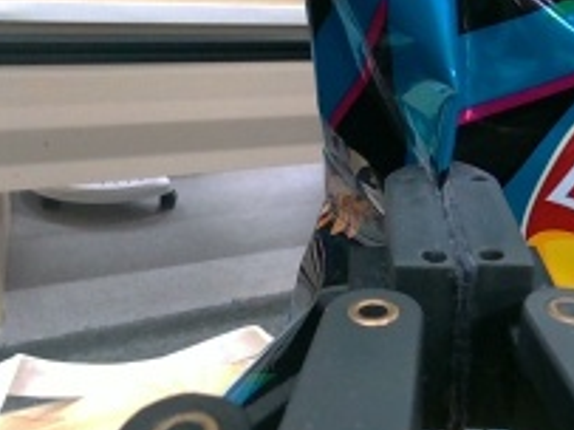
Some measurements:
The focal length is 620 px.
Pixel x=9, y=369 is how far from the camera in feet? 1.2 feet
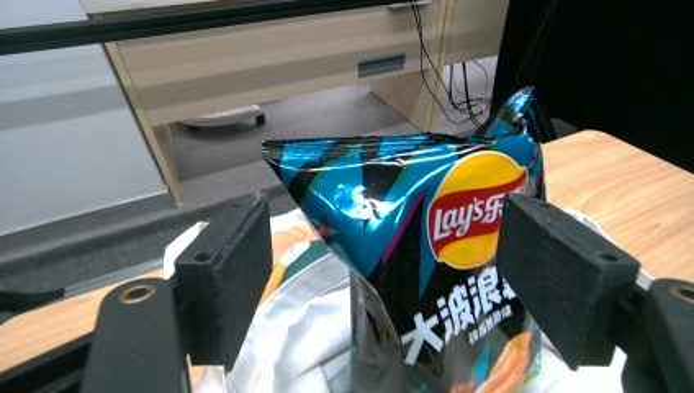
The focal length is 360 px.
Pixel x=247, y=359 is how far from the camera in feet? 0.7 feet
